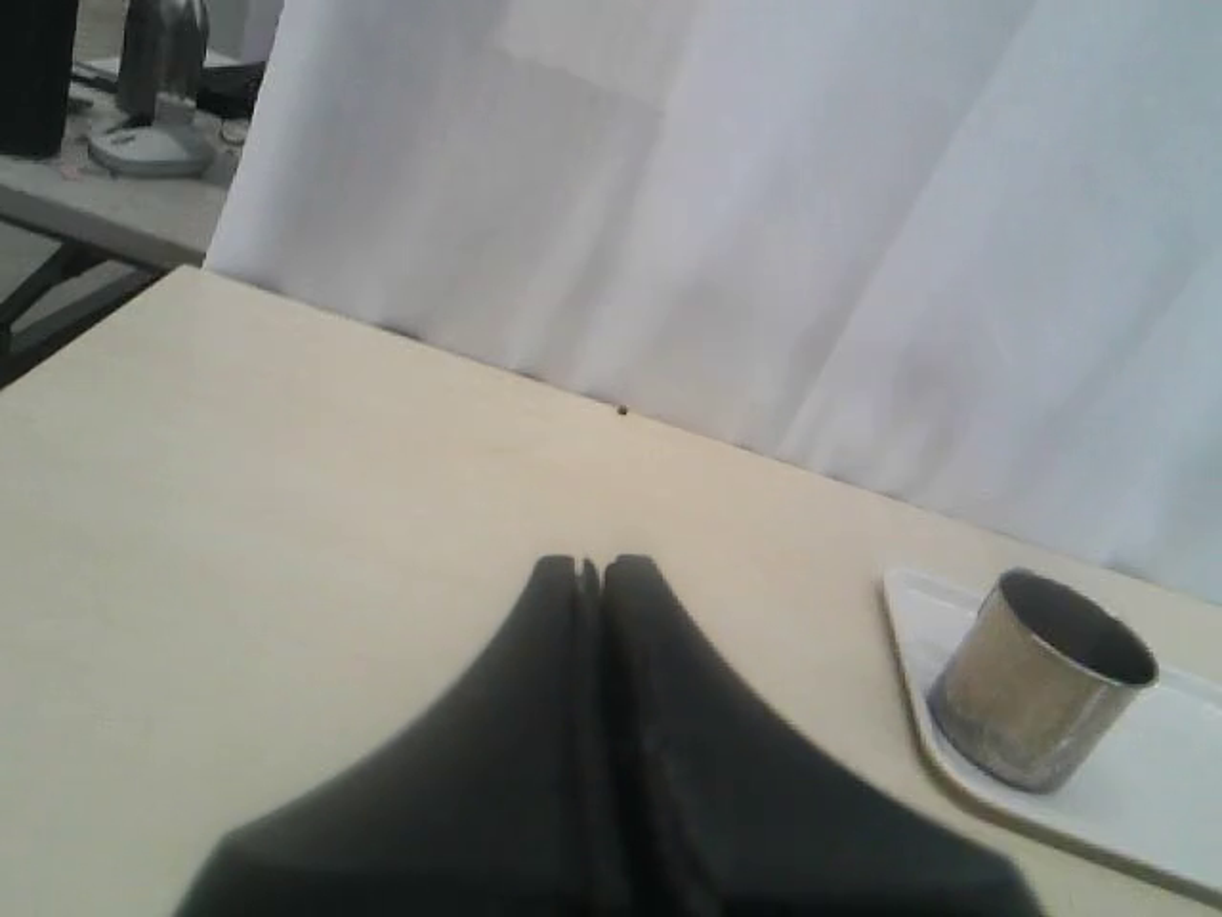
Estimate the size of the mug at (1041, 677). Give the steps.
Physical size ≈ 11.1 cm
Opposite edges: (976, 765), (1097, 604)
Size in pixels = √((1097 - 976)² + (765 - 604)²) = 201 px
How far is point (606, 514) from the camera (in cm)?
55.9
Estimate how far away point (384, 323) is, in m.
0.667
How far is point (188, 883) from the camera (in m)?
0.288
